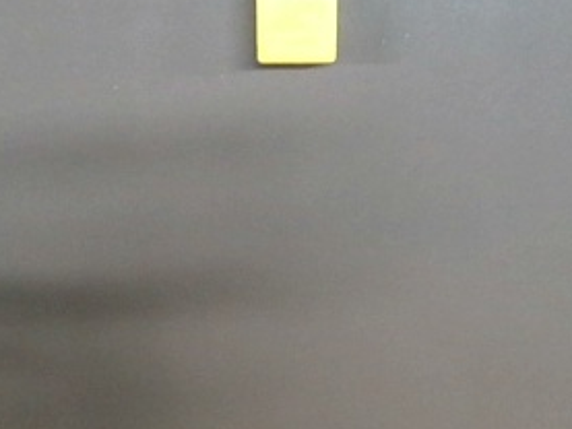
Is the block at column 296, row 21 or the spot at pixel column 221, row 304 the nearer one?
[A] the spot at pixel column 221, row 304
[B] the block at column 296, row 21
B

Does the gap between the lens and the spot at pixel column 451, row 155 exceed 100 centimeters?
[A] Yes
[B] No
B

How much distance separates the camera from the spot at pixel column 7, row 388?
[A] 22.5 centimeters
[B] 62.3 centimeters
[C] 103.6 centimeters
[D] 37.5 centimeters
B

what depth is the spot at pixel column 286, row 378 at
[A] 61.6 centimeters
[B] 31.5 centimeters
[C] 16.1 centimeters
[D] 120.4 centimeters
A

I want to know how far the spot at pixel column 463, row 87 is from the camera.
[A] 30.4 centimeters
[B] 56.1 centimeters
B

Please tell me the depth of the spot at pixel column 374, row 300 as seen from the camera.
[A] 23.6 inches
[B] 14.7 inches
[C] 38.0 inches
A

